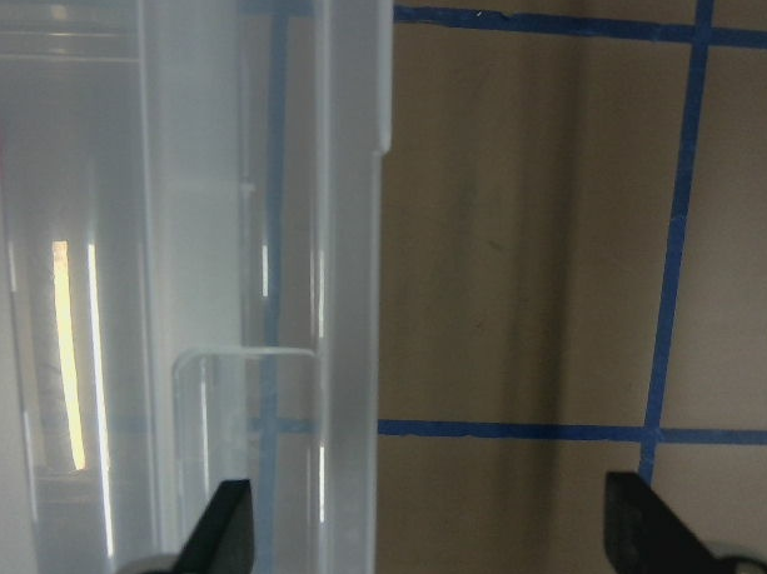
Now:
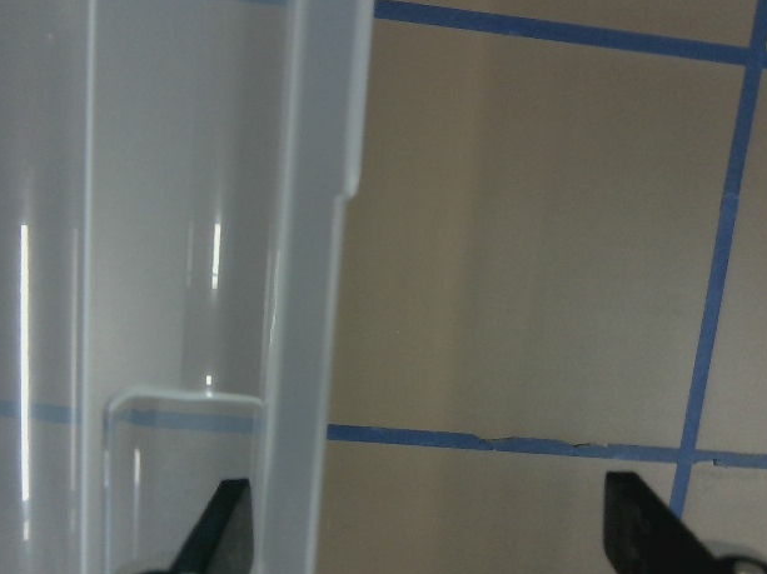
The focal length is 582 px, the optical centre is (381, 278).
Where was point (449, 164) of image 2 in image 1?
out of view
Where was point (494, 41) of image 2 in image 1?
out of view
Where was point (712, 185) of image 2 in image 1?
out of view
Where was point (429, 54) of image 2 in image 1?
out of view
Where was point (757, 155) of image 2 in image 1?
out of view
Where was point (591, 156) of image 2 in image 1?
out of view
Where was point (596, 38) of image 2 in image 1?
out of view
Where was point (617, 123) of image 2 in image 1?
out of view
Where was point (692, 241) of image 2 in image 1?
out of view
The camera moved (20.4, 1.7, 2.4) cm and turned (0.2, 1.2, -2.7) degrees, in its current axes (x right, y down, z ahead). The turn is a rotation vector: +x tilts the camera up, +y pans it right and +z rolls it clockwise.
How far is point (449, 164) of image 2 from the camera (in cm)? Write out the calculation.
Same point in image 1: out of view, so can't triangulate
Depth by eye ≈ 32.6 cm
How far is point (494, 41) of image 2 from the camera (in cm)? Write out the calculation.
Same point in image 1: out of view, so can't triangulate
Depth by eye ≈ 31.7 cm
